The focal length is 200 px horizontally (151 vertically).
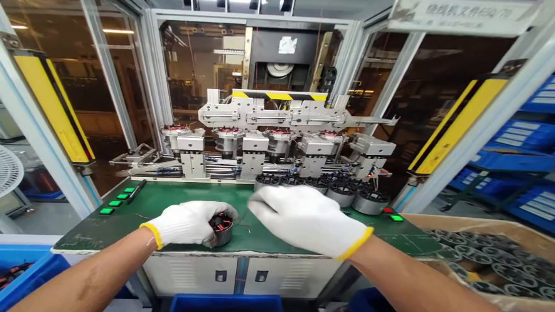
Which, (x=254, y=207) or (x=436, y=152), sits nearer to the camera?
(x=254, y=207)

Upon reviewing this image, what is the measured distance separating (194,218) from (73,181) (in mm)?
401

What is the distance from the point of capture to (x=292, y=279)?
0.751 m

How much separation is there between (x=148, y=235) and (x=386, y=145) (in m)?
0.557

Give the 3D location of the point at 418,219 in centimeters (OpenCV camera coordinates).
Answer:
(39.7, 24.5, 62.0)

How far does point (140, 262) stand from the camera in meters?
0.191

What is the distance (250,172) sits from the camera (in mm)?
519

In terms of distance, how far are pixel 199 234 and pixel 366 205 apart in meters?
0.400

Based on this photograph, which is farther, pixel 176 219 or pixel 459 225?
pixel 459 225

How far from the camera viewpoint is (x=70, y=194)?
0.397 metres

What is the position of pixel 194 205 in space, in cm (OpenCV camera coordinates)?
(-12.3, 9.7, 26.4)

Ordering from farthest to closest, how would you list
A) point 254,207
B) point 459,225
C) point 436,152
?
point 459,225 → point 436,152 → point 254,207

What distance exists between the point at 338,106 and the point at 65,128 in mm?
764

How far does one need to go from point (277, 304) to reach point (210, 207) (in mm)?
927

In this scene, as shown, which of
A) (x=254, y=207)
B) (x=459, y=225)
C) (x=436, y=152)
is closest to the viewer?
(x=254, y=207)

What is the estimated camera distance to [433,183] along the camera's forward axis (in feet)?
1.873

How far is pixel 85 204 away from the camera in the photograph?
415 mm

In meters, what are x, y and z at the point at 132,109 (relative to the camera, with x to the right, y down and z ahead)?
(-2.123, -0.924, 2.726)

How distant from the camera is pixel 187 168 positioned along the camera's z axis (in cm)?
47.9

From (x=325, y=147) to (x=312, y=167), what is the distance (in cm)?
7.1

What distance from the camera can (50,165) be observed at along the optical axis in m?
0.356

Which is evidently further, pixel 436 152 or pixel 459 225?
pixel 459 225

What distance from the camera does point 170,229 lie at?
0.731ft
